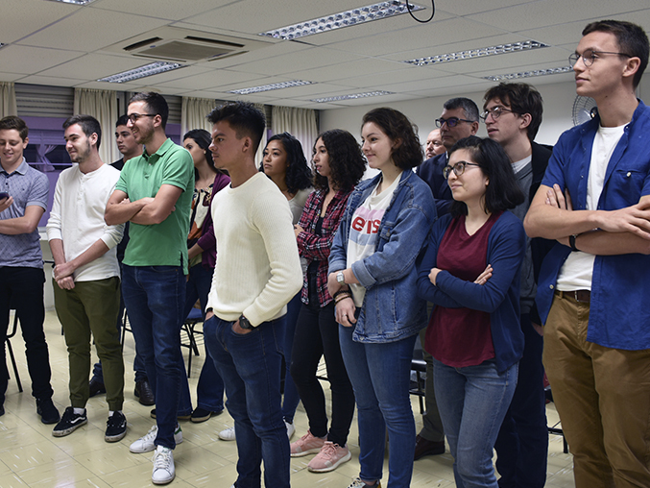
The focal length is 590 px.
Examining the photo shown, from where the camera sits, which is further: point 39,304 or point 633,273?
point 39,304

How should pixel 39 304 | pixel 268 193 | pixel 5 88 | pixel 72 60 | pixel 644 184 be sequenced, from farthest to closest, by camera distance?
pixel 5 88 → pixel 72 60 → pixel 39 304 → pixel 268 193 → pixel 644 184

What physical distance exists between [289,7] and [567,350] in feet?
10.2

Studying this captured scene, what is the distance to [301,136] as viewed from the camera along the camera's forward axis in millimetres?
9577

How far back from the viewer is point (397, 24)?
446 cm

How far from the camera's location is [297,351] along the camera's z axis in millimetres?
2851

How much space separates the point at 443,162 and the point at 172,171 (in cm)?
124

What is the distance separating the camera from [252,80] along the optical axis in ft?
22.2

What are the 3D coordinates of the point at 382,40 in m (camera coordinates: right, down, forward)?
(0.49, -1.73, 4.98)

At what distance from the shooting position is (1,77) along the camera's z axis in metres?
6.40

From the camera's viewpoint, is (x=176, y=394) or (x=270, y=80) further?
(x=270, y=80)

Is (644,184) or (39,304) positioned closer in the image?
(644,184)

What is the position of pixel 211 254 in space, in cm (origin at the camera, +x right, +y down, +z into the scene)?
(-66, 6, 339)

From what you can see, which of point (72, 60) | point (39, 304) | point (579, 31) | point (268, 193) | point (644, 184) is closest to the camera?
point (644, 184)

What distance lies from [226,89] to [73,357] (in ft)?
16.3

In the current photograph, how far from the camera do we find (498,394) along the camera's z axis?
187 centimetres

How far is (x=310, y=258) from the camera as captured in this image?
9.11ft

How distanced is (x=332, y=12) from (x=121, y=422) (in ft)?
9.94

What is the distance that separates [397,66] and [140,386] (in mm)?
4074

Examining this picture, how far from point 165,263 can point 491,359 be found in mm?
1577

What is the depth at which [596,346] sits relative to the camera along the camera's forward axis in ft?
5.50

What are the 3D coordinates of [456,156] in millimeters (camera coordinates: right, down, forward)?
(456, -304, 2030)

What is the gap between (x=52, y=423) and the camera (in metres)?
3.42
